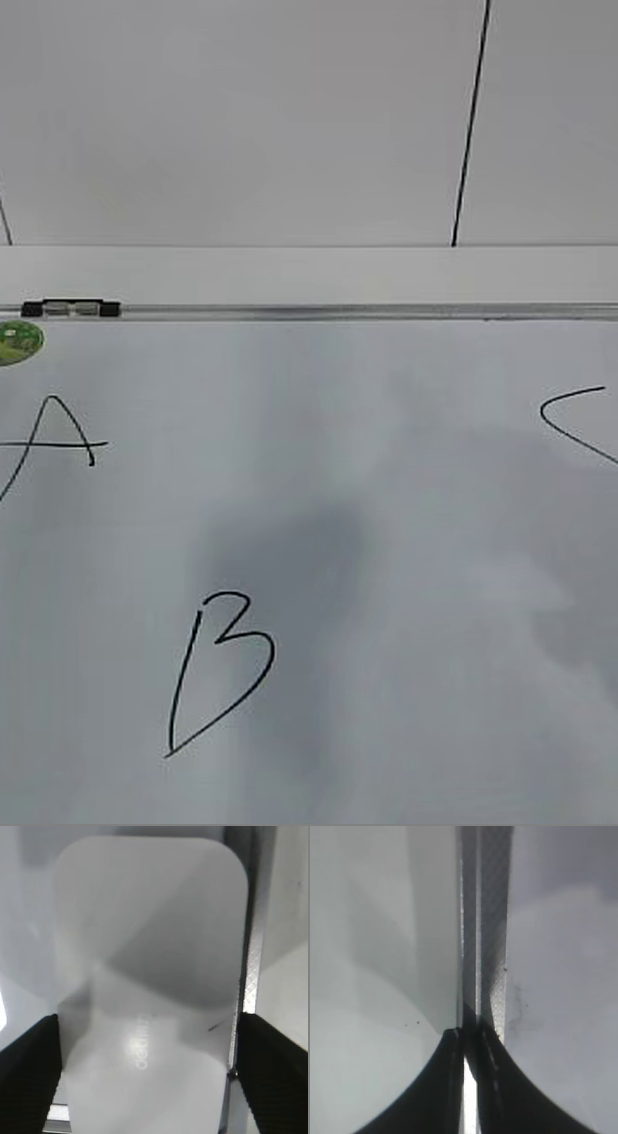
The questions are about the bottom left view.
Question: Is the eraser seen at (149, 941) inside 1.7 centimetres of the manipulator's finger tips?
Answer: nope

